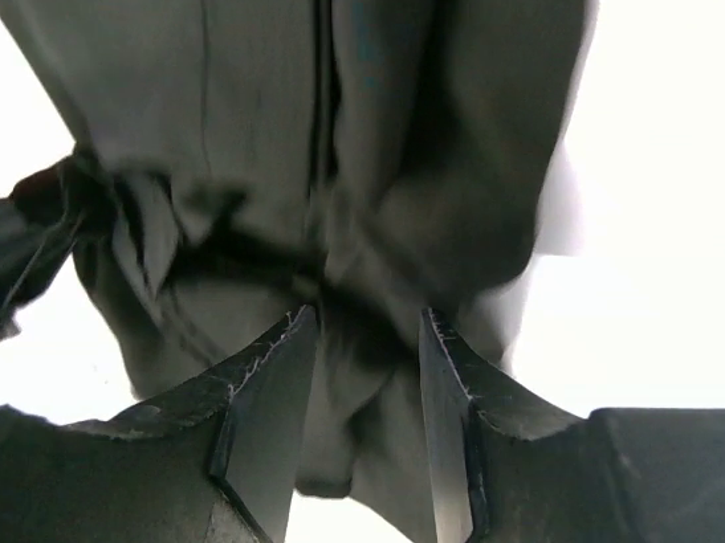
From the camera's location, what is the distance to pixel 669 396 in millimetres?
144

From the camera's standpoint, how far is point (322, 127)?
0.149 meters

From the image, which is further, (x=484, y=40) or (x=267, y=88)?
(x=267, y=88)

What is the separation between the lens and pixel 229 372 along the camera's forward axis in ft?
0.318

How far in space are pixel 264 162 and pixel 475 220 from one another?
71 millimetres

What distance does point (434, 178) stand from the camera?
145mm

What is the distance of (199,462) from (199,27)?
135 mm

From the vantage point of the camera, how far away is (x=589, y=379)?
16.0 cm

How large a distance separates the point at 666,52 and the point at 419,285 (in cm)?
9.3

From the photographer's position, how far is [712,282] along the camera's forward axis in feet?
0.388

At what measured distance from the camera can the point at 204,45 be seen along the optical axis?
0.513ft

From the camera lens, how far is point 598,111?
11.5cm

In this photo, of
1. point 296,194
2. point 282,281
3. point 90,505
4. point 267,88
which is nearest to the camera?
point 90,505

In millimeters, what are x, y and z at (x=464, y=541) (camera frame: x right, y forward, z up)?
(14, 69, -36)

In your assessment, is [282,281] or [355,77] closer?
[355,77]

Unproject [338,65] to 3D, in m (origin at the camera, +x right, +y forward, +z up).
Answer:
(-0.006, 0.131, 0.053)

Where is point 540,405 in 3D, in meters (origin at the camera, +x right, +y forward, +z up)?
(0.027, 0.080, -0.021)

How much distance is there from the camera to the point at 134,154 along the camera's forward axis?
0.701ft

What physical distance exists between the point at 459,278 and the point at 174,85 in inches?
4.55

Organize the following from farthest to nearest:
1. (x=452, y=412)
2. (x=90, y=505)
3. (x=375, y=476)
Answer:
1. (x=375, y=476)
2. (x=452, y=412)
3. (x=90, y=505)

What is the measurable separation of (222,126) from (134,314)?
0.642ft

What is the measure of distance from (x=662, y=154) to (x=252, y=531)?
111 mm

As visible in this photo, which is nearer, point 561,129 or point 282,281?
point 561,129
